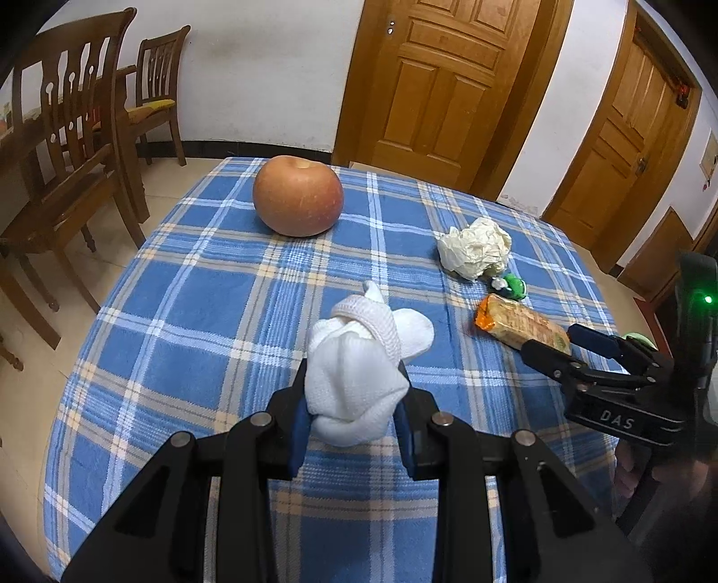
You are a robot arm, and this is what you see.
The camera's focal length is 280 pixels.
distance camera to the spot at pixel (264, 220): 20.9 centimetres
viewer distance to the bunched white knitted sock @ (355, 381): 8.8 centimetres
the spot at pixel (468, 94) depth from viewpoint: 115.6 centimetres
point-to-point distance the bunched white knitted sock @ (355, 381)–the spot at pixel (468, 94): 171.2 centimetres
